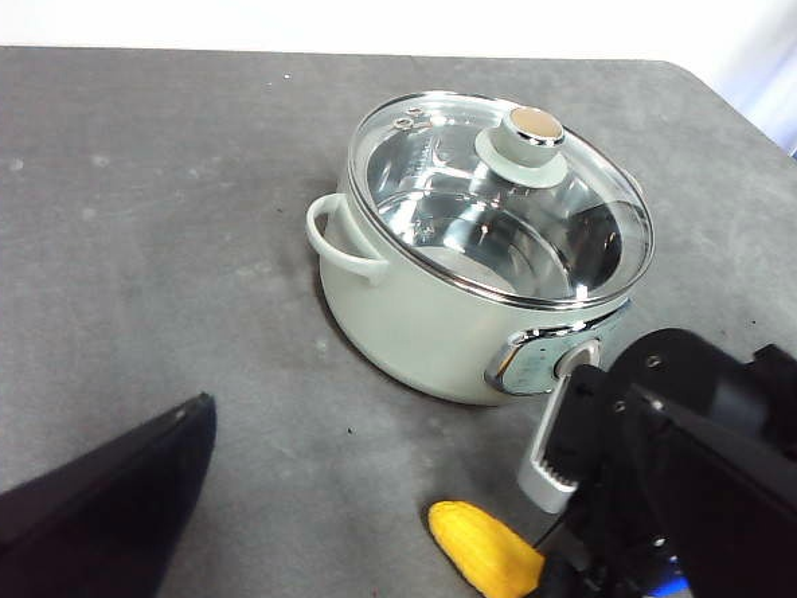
In the gripper's own frame, the corn @ 493,558's up/down displacement from the approach line is 204 millimetres down.
Lining my fingers up with the corn @ 493,558 takes a sideways move of 43 millimetres to the right.
To be in line with the pot @ 484,249, the fingertips should slide 58 millimetres to the right.
